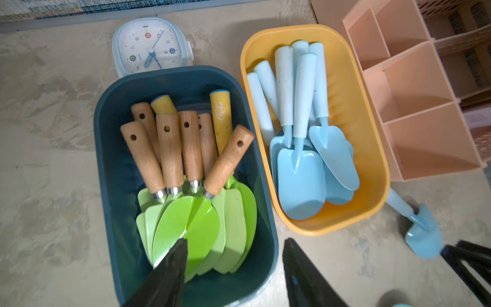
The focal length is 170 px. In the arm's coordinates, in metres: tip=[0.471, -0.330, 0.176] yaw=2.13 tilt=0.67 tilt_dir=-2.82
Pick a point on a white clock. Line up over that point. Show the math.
White clock: pixel (151, 44)
Where the gripper would land: (221, 211)
Gap right in the image: about -0.092 m
Gap up in the image: about 0.197 m
Image right, in the arm's axes = (cos(yaw), sin(yaw)) = (cos(2.13), sin(2.13)) = (-0.531, 0.848)
Image up, in the arm's axes = (-sin(yaw), cos(yaw)) = (-0.848, -0.531)
Move = gap right * image right + gap up * image up = -0.092 * (-0.531, 0.848) + 0.197 * (-0.848, -0.531) = (-0.118, -0.183) m
New position = tip + move = (0.471, -0.330) + (-0.118, -0.183) = (0.353, -0.513) m
Distance to move = sqrt((-0.118)^2 + (-0.183)^2) = 0.218 m
Lined up before the move (within 0.02 m)? 0.218 >= 0.02, so no
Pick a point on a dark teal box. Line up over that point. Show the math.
Dark teal box: pixel (106, 148)
Where the gripper would land: (221, 211)
Gap right in the image: about -0.120 m
Gap up in the image: about 0.065 m
Image right, in the arm's axes = (cos(yaw), sin(yaw)) = (cos(2.13), sin(2.13)) = (-0.531, 0.848)
Image up, in the arm's axes = (-sin(yaw), cos(yaw)) = (-0.848, -0.531)
Move = gap right * image right + gap up * image up = -0.120 * (-0.531, 0.848) + 0.065 * (-0.848, -0.531) = (0.009, -0.136) m
New position = tip + move = (0.471, -0.330) + (0.009, -0.136) = (0.480, -0.466) m
Distance to move = sqrt(0.009^2 + (-0.136)^2) = 0.136 m
Lined up before the move (within 0.02 m)? 0.136 >= 0.02, so no
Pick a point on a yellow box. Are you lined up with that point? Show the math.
Yellow box: pixel (369, 148)
Where the gripper would land: (221, 211)
Gap right in the image: about 0.203 m
Gap up in the image: about 0.075 m
Image right, in the arm's axes = (cos(yaw), sin(yaw)) = (cos(2.13), sin(2.13)) = (-0.531, 0.848)
Image up, in the arm's axes = (-sin(yaw), cos(yaw)) = (-0.848, -0.531)
Move = gap right * image right + gap up * image up = 0.203 * (-0.531, 0.848) + 0.075 * (-0.848, -0.531) = (-0.171, 0.132) m
New position = tip + move = (0.471, -0.330) + (-0.171, 0.132) = (0.300, -0.198) m
Distance to move = sqrt((-0.171)^2 + 0.132^2) = 0.216 m
Lined up (within 0.02 m)? 0.216 >= 0.02, so no
